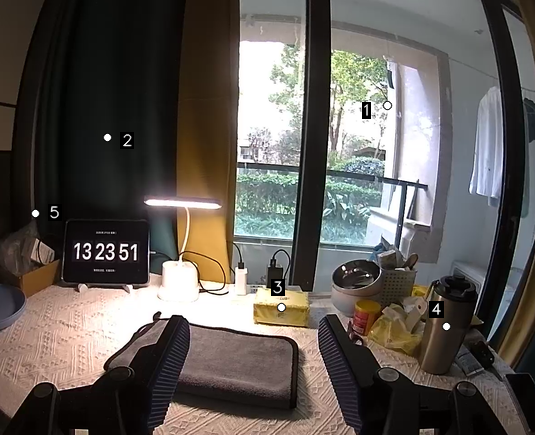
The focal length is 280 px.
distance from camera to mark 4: 368 millimeters.
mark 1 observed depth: 2264 millimeters.
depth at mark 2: 661 millimeters.
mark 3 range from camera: 564 millimeters.
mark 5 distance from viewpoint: 631 millimeters.
